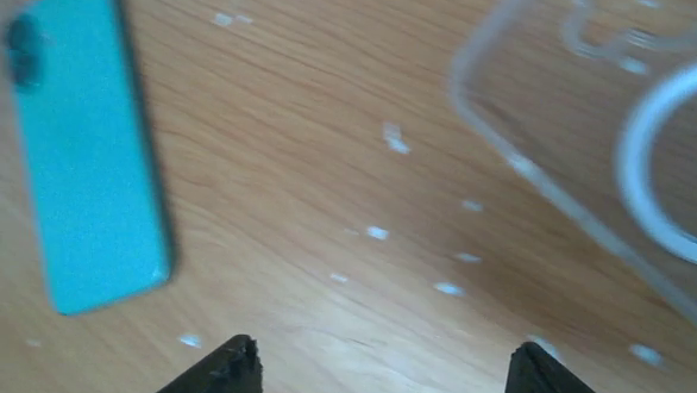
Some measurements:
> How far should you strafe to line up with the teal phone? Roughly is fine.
130 mm to the left.
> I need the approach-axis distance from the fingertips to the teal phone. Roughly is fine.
Approximately 117 mm.
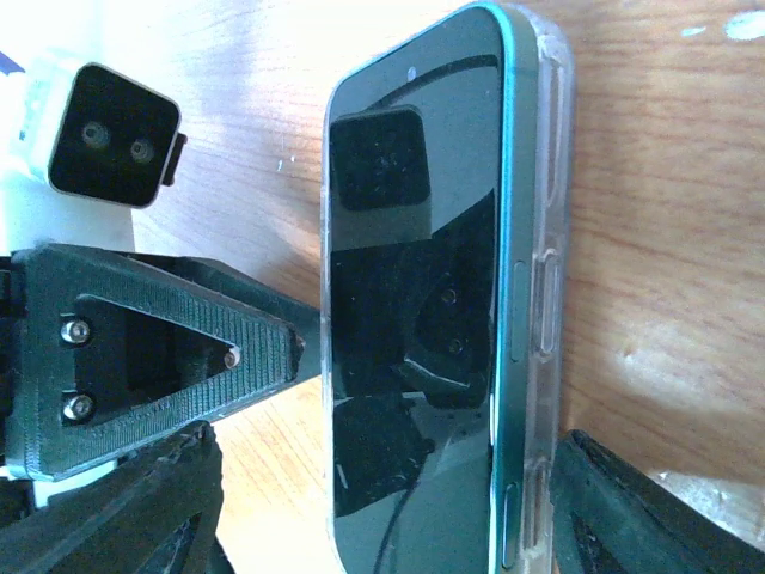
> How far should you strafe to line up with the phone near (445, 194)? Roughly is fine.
11 mm to the right.
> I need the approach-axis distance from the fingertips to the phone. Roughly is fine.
Approximately 22 mm.
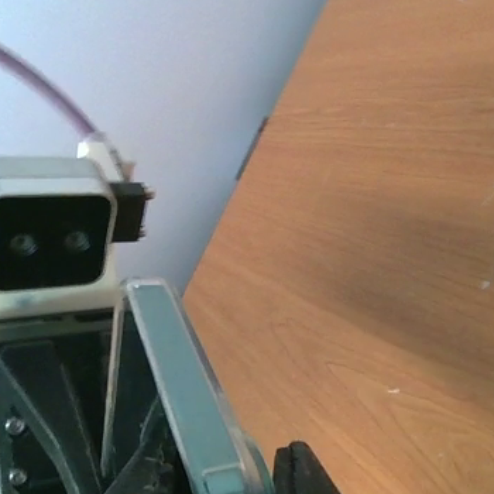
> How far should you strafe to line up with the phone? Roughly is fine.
12 mm to the left.
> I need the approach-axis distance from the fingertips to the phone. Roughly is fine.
Approximately 10 mm.
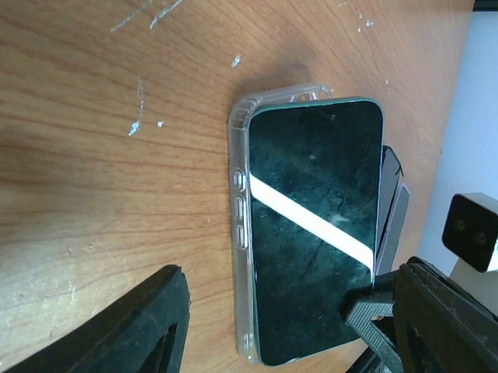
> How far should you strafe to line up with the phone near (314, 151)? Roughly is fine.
10 mm to the right.
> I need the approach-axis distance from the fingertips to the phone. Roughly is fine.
Approximately 77 mm.
